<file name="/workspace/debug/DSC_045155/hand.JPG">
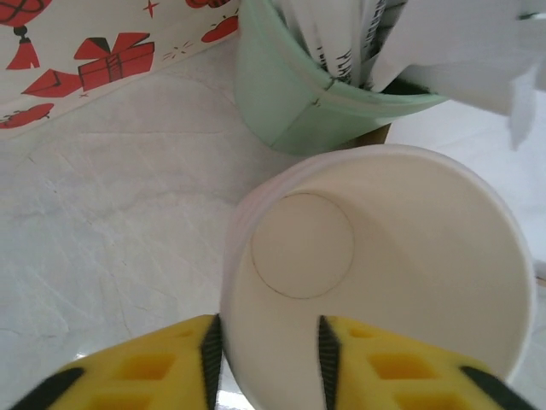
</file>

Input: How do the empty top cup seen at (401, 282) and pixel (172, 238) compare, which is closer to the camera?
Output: the empty top cup seen at (401, 282)
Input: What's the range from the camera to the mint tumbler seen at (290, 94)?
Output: approximately 5.2 inches
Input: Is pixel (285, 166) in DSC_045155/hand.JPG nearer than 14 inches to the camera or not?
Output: yes
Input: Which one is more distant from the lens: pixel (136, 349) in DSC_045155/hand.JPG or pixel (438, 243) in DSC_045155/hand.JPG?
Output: pixel (438, 243) in DSC_045155/hand.JPG
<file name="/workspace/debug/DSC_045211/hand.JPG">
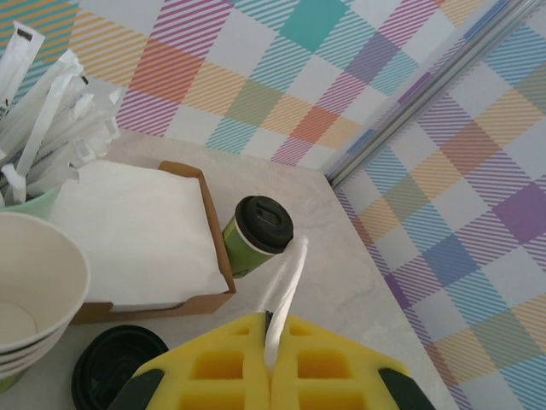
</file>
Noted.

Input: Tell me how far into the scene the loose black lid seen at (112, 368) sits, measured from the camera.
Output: approximately 12.4 inches
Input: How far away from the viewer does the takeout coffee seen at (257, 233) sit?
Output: approximately 16.3 inches
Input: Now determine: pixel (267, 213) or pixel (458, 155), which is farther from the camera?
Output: pixel (458, 155)
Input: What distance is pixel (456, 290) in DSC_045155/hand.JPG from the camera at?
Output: approximately 4.7 inches
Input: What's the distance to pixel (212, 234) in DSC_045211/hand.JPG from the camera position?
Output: approximately 18.4 inches
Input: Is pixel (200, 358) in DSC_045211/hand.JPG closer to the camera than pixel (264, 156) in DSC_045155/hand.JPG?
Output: yes
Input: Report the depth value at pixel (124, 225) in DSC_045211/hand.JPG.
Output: approximately 15.6 inches
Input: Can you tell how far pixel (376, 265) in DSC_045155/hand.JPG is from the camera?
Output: approximately 6.2 inches
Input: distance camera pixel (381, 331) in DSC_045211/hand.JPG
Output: approximately 24.8 inches
